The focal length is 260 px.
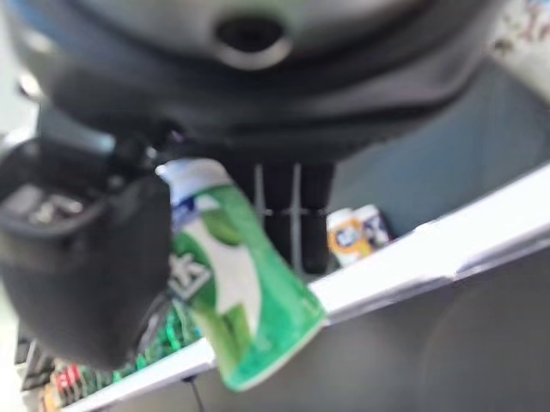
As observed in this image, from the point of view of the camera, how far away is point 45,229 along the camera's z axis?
44 millimetres

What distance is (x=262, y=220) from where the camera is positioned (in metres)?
0.119

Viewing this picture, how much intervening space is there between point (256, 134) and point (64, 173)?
3.8cm

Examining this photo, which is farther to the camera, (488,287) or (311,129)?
(488,287)

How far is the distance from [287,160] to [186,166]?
0.041 meters

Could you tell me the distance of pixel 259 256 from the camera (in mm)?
82

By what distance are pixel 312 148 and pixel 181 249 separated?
1.93 inches

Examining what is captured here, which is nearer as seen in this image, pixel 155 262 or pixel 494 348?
pixel 155 262

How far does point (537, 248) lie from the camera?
138mm

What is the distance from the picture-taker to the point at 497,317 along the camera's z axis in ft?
0.502

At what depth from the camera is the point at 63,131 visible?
53mm

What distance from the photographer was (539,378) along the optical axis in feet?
0.468

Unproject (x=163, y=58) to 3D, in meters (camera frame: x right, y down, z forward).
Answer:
(-0.019, -0.026, 0.044)

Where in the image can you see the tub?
(239, 300)

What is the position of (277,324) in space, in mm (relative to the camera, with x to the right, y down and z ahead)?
(1, 32, 76)

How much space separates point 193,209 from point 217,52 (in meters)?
0.049

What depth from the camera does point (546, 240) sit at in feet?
0.401

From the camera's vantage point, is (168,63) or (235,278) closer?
(168,63)
